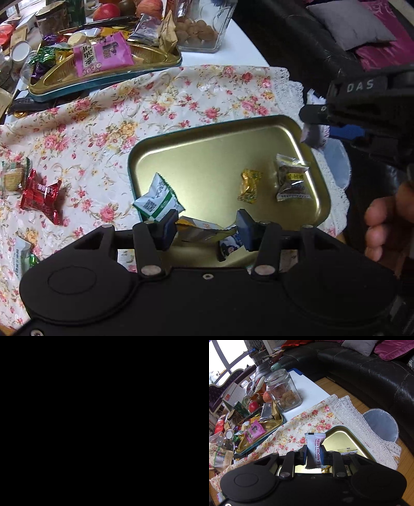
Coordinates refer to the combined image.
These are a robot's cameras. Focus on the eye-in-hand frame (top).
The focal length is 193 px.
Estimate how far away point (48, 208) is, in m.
0.186
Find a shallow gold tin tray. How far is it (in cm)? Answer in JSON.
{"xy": [207, 145], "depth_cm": 30.5}
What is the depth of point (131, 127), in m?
0.285
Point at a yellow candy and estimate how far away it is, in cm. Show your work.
Location: (249, 188)
Endpoints: (245, 201), (252, 169)
Apparent size = sqrt((252 - 245)**2 + (201 - 169)**2) = 33 px
Real size ~ 5.3 cm
Distance from the camera = focal length * real size / apparent size = 193 * 5.3 / 33 = 31.0 cm
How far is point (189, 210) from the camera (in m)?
0.263
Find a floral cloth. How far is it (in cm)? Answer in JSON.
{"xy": [160, 103], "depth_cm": 31.4}
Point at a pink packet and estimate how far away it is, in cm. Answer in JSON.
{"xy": [103, 55], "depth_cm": 25.2}
